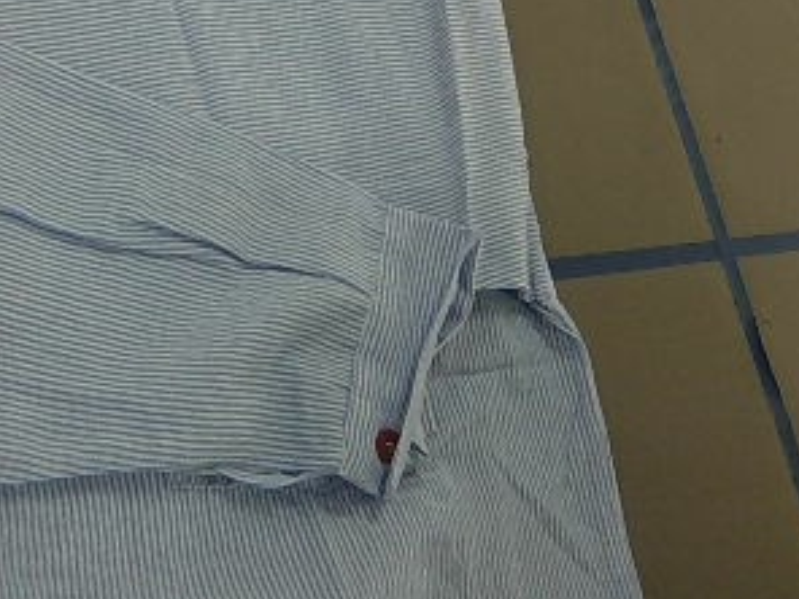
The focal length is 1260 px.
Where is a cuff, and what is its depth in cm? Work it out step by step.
Pixel: (425, 300)
Opposite edges: (379, 495), (438, 218)
Size in pixels = sqrt((438 - 379)^2 + (495 - 218)^2) = 283 px
Real size: about 11.4 cm
Depth = focal length * real size / size in pixels = 1260 * 11.4 / 283 = 50.8 cm
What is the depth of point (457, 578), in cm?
46.4
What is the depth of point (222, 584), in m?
0.419
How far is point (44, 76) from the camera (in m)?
0.454
